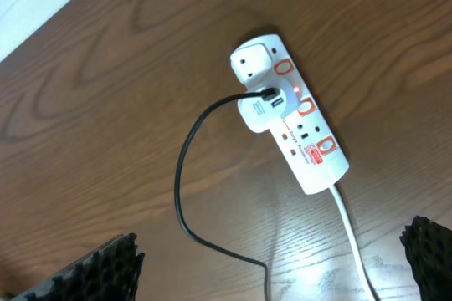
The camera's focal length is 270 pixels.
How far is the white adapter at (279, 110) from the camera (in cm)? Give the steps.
Actual size ~ 20.6 cm
Endpoints: (242, 44), (324, 189)
Apparent size = sqrt((324 - 242)**2 + (189 - 44)**2) = 167 px
Depth = focal length * actual size / apparent size = 270 * 20.6 / 167 = 33.3 cm
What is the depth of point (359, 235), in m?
0.366
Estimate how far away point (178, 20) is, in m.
0.375
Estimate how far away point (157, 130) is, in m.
0.409
